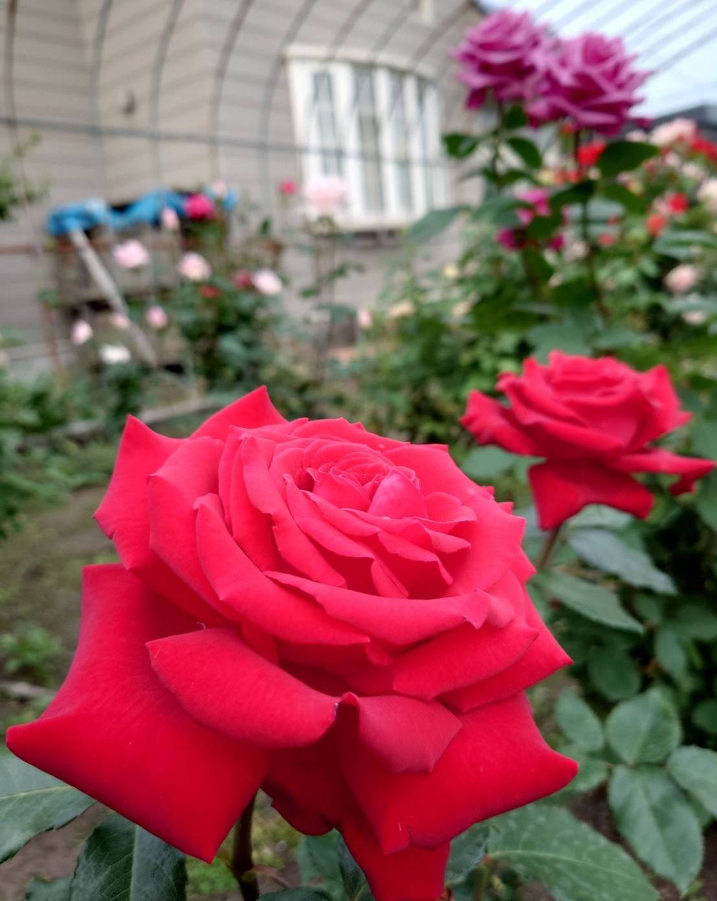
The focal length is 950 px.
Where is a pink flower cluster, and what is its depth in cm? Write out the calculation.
Location: (551, 73)
Edges: (459, 48), (640, 98)
Apparent size = sqrt((640 - 459)**2 + (98 - 48)**2) = 188 px
Actual size ~ 18.0 cm
Distance from the camera = focal length * actual size / apparent size = 950 * 18.0 / 188 = 91.0 cm
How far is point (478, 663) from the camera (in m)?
0.546
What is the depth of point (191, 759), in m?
0.542
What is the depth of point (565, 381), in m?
0.700
